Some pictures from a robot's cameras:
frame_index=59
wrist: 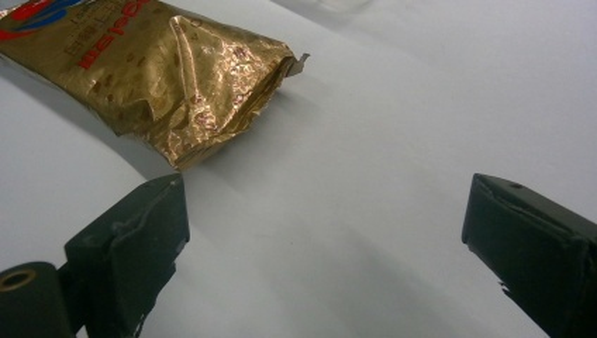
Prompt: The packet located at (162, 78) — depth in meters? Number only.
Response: 0.134

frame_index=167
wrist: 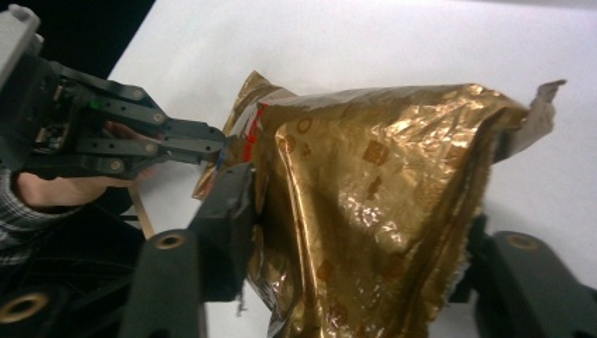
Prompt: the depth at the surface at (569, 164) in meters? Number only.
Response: 0.100

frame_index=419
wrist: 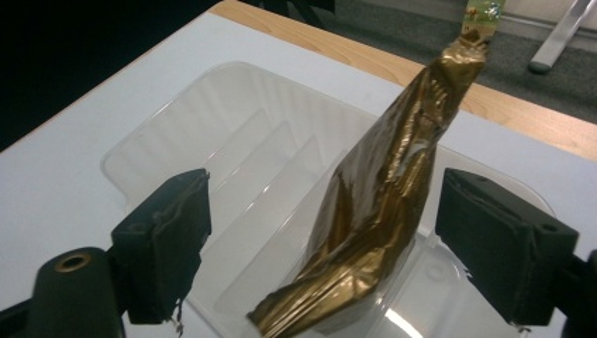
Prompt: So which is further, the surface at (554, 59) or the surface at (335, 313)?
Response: surface at (554, 59)

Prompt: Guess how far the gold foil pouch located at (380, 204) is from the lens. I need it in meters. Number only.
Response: 0.081

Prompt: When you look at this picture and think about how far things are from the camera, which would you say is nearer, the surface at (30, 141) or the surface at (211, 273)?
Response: surface at (211, 273)

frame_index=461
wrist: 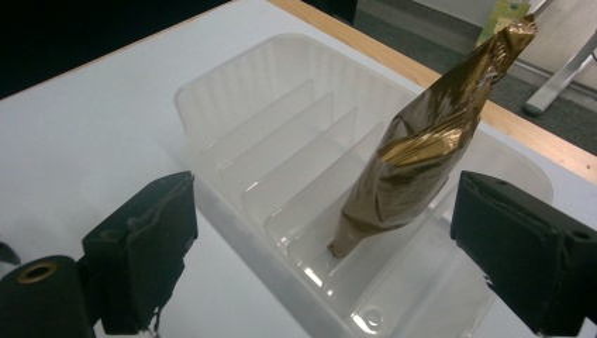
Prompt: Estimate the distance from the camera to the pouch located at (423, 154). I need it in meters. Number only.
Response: 0.104

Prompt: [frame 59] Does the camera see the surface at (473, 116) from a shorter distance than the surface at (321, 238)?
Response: no

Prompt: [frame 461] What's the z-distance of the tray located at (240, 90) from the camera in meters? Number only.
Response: 0.272

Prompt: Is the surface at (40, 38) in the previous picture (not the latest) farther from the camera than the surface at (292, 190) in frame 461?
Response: yes

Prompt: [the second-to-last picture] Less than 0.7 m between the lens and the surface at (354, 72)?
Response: yes

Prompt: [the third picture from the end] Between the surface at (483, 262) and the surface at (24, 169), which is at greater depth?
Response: surface at (24, 169)

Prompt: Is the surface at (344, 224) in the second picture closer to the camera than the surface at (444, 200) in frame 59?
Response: yes

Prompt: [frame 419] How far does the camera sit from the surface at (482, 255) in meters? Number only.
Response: 0.077

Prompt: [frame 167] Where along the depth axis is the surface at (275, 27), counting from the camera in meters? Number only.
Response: 0.223

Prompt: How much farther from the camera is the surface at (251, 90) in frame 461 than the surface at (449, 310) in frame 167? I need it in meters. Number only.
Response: 0.173

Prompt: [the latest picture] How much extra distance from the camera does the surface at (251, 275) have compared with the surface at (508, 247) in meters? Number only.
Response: 0.170

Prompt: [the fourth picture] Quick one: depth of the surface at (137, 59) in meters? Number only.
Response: 0.402

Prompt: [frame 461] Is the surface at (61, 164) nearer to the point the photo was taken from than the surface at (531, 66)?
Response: yes

